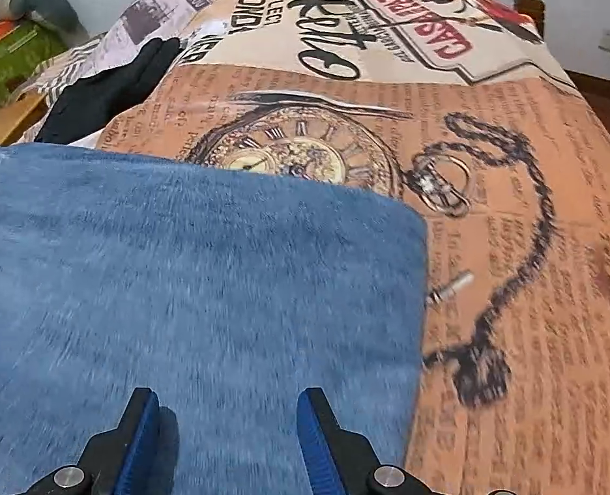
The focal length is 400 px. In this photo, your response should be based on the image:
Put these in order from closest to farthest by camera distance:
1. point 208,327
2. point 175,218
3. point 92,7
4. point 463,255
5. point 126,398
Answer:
point 126,398 → point 208,327 → point 175,218 → point 463,255 → point 92,7

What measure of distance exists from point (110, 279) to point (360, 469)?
0.393ft

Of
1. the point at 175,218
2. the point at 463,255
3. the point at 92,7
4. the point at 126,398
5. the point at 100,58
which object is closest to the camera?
the point at 126,398

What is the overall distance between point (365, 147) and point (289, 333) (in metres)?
0.158

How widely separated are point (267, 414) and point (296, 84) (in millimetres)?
278

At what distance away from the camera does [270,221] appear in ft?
0.533

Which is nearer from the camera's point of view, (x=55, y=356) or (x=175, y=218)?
(x=55, y=356)

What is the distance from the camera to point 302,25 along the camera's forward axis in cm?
43.8

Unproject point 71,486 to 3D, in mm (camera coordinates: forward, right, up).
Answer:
(57, -43, -45)

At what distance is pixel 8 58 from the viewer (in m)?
1.134

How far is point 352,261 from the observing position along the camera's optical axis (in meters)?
0.157

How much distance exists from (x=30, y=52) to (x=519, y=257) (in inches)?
70.35

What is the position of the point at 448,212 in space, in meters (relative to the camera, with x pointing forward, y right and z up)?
(0.219, 0.082, 0.022)

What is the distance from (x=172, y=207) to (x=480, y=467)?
0.162 meters

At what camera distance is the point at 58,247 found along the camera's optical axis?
0.157 metres

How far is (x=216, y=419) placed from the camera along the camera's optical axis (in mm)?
114

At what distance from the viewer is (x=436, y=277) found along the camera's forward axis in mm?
192

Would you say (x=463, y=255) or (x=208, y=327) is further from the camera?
(x=463, y=255)

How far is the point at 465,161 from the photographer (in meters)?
0.242

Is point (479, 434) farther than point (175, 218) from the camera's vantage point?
No

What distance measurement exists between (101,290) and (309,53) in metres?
0.310

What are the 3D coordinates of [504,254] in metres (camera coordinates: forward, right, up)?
(0.192, 0.104, 0.000)

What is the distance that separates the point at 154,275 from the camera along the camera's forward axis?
14.8 centimetres
